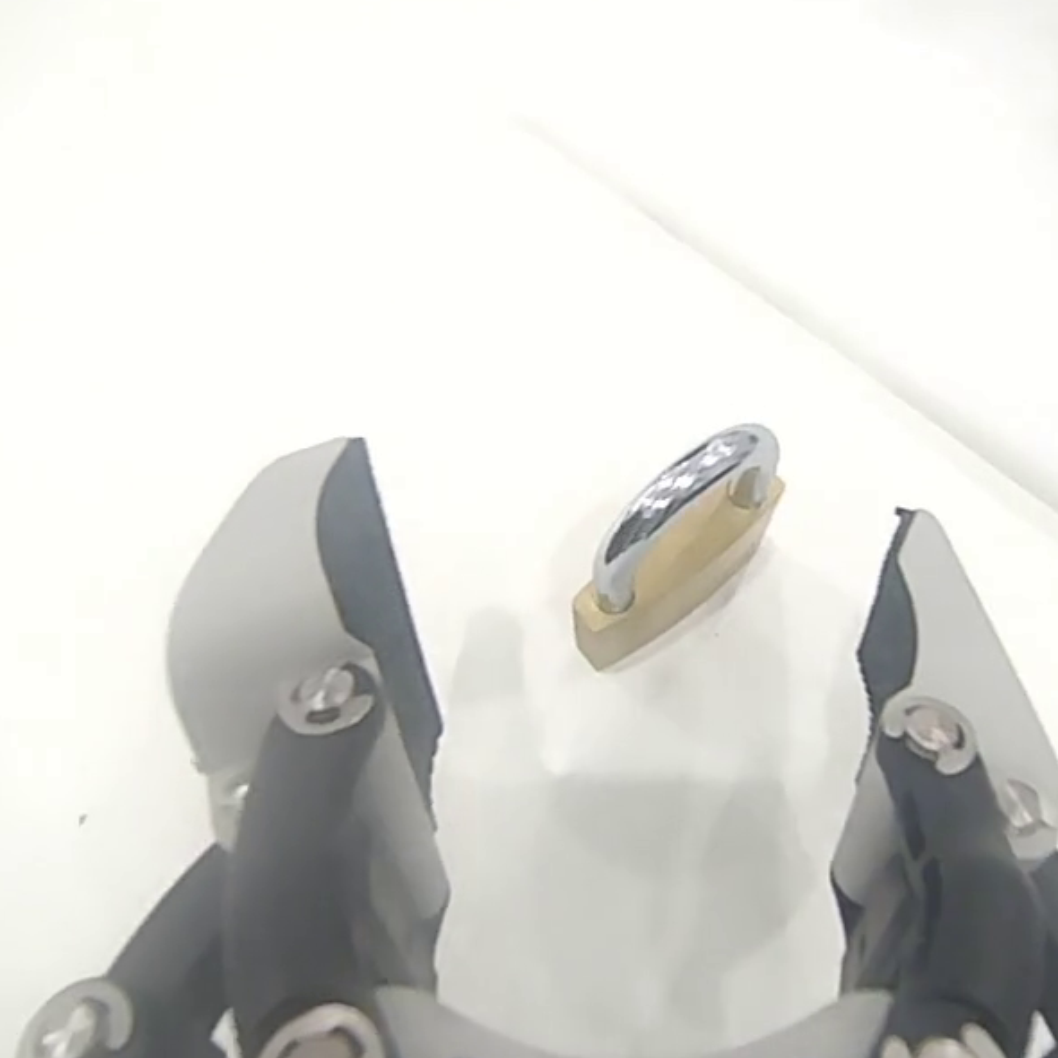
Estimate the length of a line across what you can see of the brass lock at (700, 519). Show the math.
Physical span ≈ 5.0 cm
Opposite edges: (578, 642), (777, 443)
Span in pixels = √((777 - 578)² + (642 - 443)²) = 281 px
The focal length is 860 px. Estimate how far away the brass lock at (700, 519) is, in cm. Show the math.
Depth = focal length × physical span / span in pixels = 860 × 5.0 / 281 = 15.3 cm
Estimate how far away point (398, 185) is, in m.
0.22
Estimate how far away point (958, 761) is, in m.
0.09
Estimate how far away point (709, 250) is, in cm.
21.4
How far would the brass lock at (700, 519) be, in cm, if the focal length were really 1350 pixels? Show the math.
Depth = focal length × physical span / span in pixels = 1350 × 5.0 / 281 = 24.0 cm
